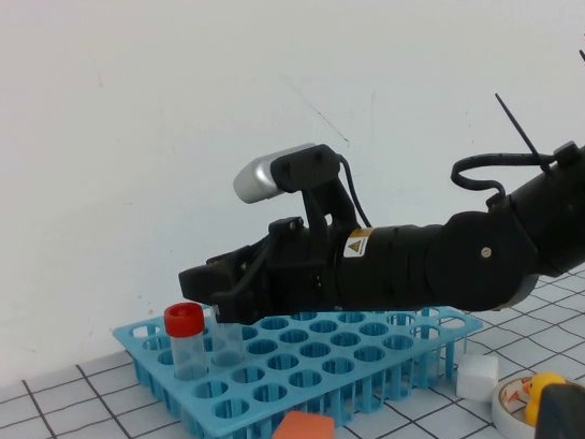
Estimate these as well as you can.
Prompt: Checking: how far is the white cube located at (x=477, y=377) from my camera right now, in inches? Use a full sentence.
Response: Looking through the camera, the white cube located at (x=477, y=377) is about 23.1 in away.

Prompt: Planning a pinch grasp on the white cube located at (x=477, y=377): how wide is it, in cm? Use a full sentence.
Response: To grasp the white cube located at (x=477, y=377), the gripper must open about 3.6 cm.

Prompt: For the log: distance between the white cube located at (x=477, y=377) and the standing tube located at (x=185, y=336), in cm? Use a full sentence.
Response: A string stretched from the white cube located at (x=477, y=377) to the standing tube located at (x=185, y=336) would measure 26.0 cm.

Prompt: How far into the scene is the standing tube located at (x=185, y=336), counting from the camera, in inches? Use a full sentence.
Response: In camera coordinates, the standing tube located at (x=185, y=336) has a depth of 19.6 in.

